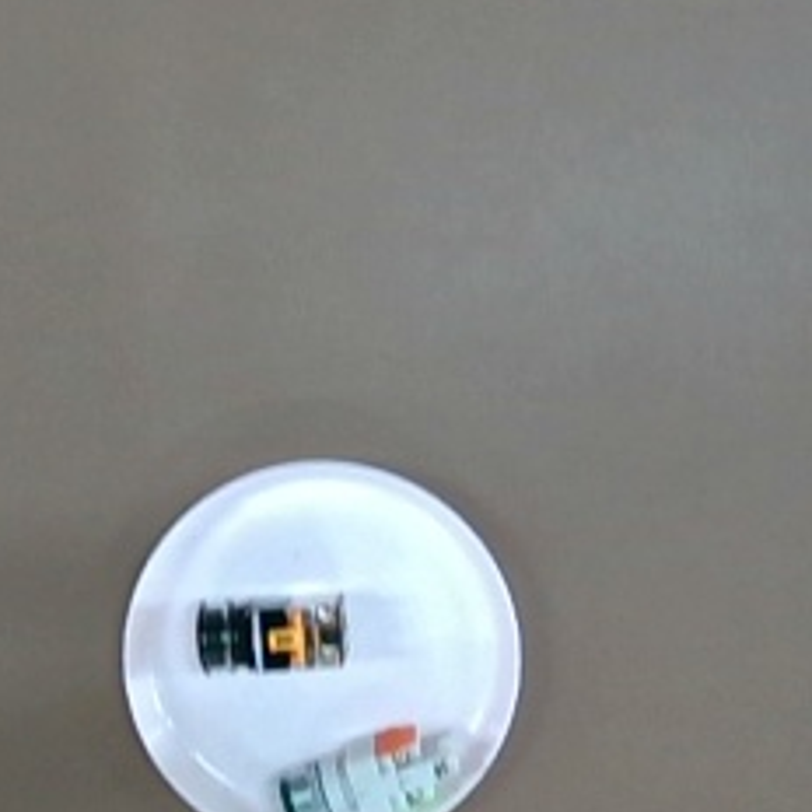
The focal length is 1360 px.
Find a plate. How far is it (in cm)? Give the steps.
Pixel: (250, 691)
Edges: (124, 659), (519, 659)
Span in pixels = 519 - 124 = 395 px
True span ~ 18.4 cm
Distance from the camera = focal length * true span / span in pixels = 1360 * 18.4 / 395 = 63.4 cm
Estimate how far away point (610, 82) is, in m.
0.62
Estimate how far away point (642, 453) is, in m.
0.64
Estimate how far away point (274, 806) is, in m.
0.64
